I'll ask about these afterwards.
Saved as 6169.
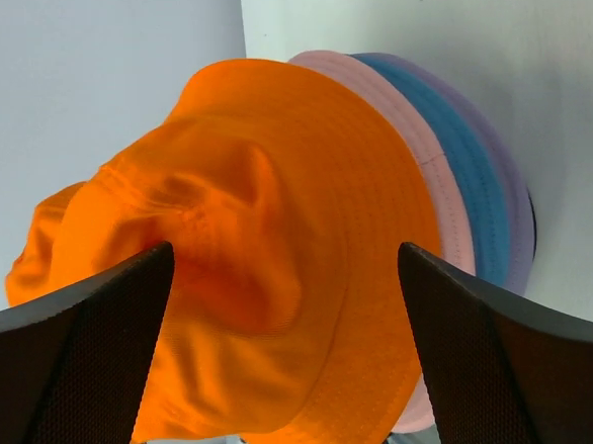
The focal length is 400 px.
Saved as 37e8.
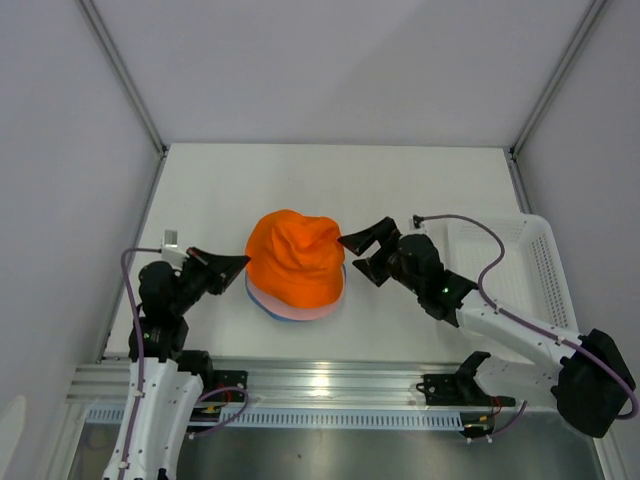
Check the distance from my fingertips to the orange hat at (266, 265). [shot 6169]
1.4 centimeters
